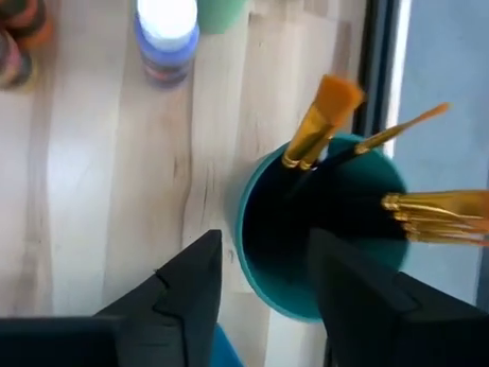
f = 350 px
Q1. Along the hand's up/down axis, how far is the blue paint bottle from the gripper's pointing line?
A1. Up 7.1 centimetres.

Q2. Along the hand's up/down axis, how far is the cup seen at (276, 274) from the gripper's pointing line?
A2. Down 5.5 centimetres.

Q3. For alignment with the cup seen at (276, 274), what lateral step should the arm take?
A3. Right 0.9 centimetres.

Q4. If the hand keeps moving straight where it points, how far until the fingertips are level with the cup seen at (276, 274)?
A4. 6.4 centimetres.

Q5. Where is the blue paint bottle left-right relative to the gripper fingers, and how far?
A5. Left 4.5 centimetres.

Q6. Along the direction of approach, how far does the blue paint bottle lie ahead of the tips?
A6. 7.7 centimetres.

